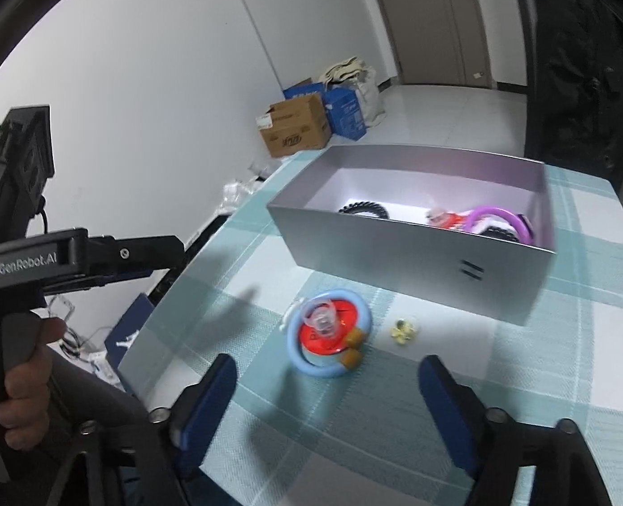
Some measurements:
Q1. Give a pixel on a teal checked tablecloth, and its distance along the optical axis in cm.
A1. (546, 376), 10 cm

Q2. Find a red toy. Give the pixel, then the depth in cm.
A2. (329, 333), 16 cm

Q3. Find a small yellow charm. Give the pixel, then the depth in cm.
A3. (403, 329), 15 cm

